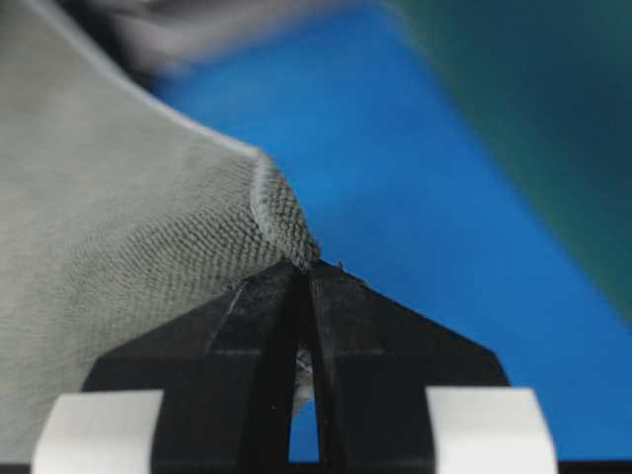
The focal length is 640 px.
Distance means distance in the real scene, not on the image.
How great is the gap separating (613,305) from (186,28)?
0.61 m

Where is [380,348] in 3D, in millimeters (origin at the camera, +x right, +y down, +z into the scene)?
(10, 14, 91)

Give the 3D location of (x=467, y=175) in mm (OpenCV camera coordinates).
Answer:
(153, -70, 632)

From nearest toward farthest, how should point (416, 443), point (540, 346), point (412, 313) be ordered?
point (416, 443)
point (412, 313)
point (540, 346)

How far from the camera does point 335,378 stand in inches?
3.30

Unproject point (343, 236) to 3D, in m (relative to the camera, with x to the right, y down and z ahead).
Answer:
(0.029, -0.009, 0.607)

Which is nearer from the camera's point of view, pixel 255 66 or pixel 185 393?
pixel 185 393

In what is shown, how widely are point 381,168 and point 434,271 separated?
0.14m

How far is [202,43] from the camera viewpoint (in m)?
0.81

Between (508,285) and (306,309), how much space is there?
17.48 inches

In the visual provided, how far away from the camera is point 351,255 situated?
0.59 meters

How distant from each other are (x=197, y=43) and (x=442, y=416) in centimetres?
80.1

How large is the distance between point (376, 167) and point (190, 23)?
0.36m

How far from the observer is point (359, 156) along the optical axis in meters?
0.67

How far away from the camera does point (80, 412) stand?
78mm

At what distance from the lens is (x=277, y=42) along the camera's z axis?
79.6 centimetres

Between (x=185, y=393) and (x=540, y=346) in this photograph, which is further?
(x=540, y=346)

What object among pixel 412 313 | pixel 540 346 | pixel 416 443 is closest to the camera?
pixel 416 443

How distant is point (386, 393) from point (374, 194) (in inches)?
22.10

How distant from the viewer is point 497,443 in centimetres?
7.7

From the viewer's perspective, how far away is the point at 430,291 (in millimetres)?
559

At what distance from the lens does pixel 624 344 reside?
0.51 metres

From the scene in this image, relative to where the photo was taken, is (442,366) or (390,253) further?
(390,253)
